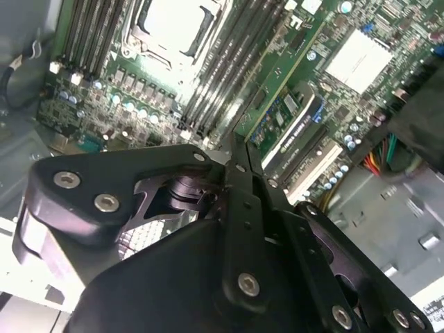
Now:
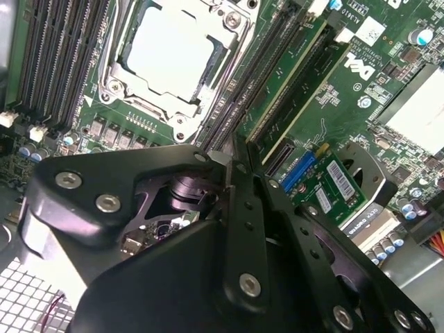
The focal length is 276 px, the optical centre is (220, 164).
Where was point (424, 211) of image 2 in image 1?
[360, 140]
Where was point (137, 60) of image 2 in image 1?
[152, 23]
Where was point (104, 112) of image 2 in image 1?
[125, 64]
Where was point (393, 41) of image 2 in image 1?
[327, 10]
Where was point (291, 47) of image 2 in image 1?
[257, 14]
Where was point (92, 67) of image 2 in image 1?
[117, 30]
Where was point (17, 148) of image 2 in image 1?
[57, 94]
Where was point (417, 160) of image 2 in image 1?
[353, 101]
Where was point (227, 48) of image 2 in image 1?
[214, 15]
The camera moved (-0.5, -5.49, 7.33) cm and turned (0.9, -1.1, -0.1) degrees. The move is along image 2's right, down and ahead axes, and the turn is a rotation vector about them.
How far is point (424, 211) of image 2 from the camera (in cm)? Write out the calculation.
Match in image 1: (360, 140)
Lens distortion: small
Corrected for the turn = (360, 140) rotated by (-0.9, 1.1, 0.1) degrees = (367, 144)
Shift in y = 144 − 211 = -67 px
Pixels from centre = 144 − 164 = -20 px
Depth = (focal length × move down − pixels from centre × move ahead) / shift = (276 × (-5.49) − (-20) × 7.33) / (-67) = (-1515.24 − (-146.6)) / (-67) = -1368.64 / (-67) = 20.4 cm
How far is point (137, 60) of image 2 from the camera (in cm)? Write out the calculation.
Match in image 1: (152, 23)
Lens distortion: small
Corrected for the turn = (152, 23) rotated by (-0.9, 1.1, 0.1) degrees = (158, 29)
Shift in y = 29 − 60 = -31 px
Pixels from centre = 29 − 164 = -135 px
Depth = (focal length × move down − pixels from centre × move ahead) / shift = (276 × (-5.49) − (-135) × 7.33) / (-31) = (-1515.24 − (-989.55)) / (-31) = -525.69 / (-31) = 17.0 cm
